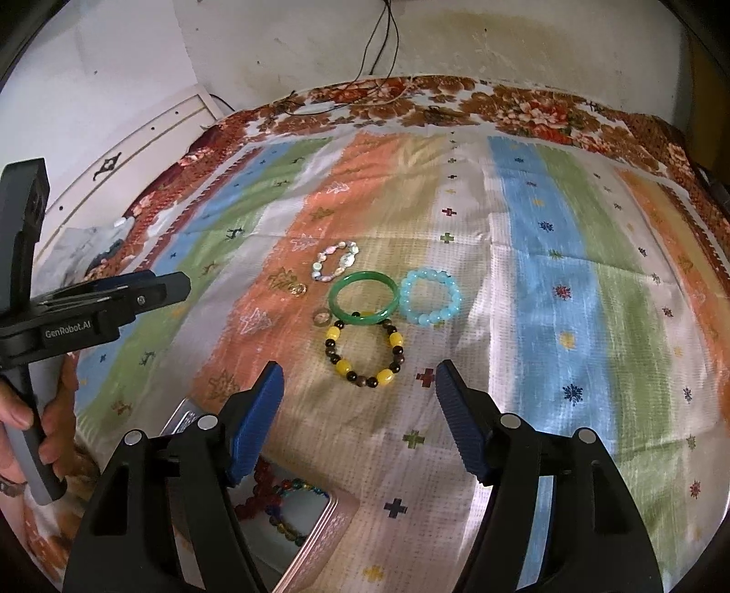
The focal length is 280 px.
(1) I'd like to know the distance between the gold pendant @ [299, 288] and the point at [411, 67]. Answer in inches.
Solution: 37 inches.
(2) how far is it the point at [286, 448] to the metal tin @ [337, 511]
Answer in inches.
Solution: 4 inches.
(3) Distance between the point at [153, 380] and the point at [139, 414] please
Answer in inches.
Solution: 2 inches.
(4) Find the distance between the point at [139, 414] and the camera. Answer in inches.
Solution: 9 inches.
(5) Looking at this photo, what's the depth of the gold pendant @ [299, 288] (inches)?
Solution: 13 inches.
